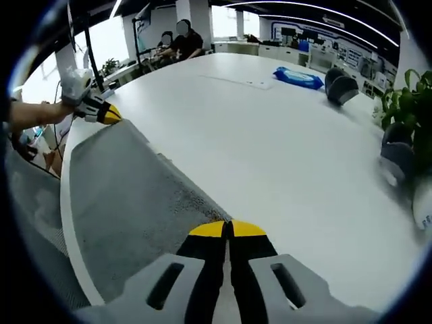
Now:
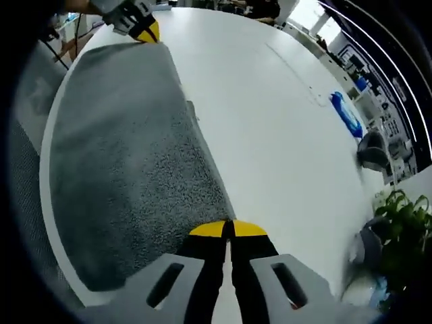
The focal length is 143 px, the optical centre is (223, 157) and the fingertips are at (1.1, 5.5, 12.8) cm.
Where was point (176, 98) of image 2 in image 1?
[149, 156]
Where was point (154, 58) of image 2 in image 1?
[123, 133]
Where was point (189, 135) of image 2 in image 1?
[169, 176]
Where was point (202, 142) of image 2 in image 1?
[180, 176]
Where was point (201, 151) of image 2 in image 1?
[183, 183]
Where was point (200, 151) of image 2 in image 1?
[182, 183]
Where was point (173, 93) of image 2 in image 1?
[144, 153]
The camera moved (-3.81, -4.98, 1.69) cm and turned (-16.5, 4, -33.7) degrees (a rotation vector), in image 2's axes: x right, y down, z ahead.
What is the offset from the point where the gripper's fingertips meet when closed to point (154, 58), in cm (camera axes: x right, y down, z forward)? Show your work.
In image 1: (123, 133)
Lens distortion: too large to triangulate
Depth by eye ≈ 16.2 cm
Right of the camera ≈ -10.8 cm
Down from the camera ≈ -15.4 cm
Offset = (right, down, depth) − fingertips = (-10.8, -15.4, 16.2) − (1.1, 5.5, 12.8) = (-11.9, -20.9, 3.4) cm
Between the fingers? no
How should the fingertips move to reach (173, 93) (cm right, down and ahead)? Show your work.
In image 1: (144, 153)
Lens distortion: noticeable, but triangulation still works here
With the camera's turn undone = (144, 153) rotated by (16.5, -4, 33.7) degrees = (153, 57)
Disparity in y = 57 − 93 = -36 px
Pixels from centre = 57 − 157 = -100 px
Depth = (focal length × move down − pixels from centre × move ahead) / disparity = (143 × (-4.98) − (-100) × 1.69) / (-36) = (-712.14 − (-169)) / (-36) = -543.14 / (-36) = 15.1 cm
Right of the camera ≈ -6.1 cm
Down from the camera ≈ -7.7 cm
Offset = (right, down, depth) − fingertips = (-6.1, -7.7, 15.1) − (1.1, 5.5, 12.8) = (-7.2, -13.2, 2.3) cm
Between the fingers? no
